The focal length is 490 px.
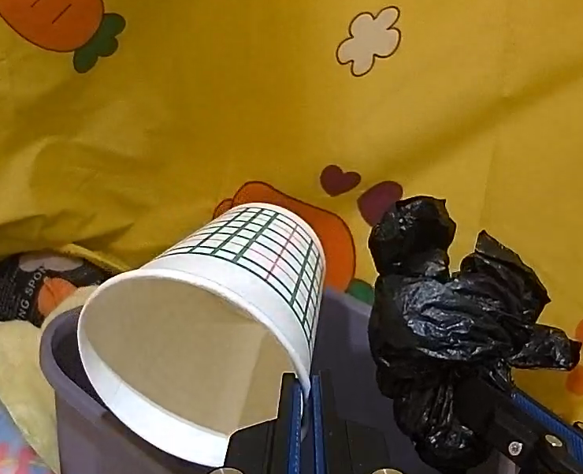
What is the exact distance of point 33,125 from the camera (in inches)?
16.45

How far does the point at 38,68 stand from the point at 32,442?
327 mm

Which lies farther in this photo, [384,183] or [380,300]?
[384,183]

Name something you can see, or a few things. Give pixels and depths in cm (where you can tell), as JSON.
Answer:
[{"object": "purple bin", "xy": [94, 439], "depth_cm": 18.2}, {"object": "paper cup", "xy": [206, 333]}]

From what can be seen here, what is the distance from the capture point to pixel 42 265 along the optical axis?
1.554 feet

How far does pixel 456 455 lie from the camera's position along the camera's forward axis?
0.171 m

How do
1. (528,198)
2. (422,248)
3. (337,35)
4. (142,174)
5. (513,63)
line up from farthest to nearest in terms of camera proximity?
(142,174) → (337,35) → (528,198) → (513,63) → (422,248)

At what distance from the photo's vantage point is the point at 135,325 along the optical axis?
13.4 cm

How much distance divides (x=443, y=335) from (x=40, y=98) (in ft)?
1.384

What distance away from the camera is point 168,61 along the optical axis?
47.5 cm

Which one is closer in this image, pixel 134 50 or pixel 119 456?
pixel 119 456

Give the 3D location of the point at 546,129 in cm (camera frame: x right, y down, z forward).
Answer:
(21.1, -9.3, 35.4)

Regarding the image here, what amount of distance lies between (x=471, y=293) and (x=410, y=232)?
0.033 m

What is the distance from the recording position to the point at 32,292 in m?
0.450

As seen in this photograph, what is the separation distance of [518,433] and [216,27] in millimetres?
454

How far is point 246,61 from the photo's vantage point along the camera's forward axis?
45.9 centimetres

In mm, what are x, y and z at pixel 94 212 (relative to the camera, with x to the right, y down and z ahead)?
(-223, -30, 511)

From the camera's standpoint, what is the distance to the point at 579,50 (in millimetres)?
320
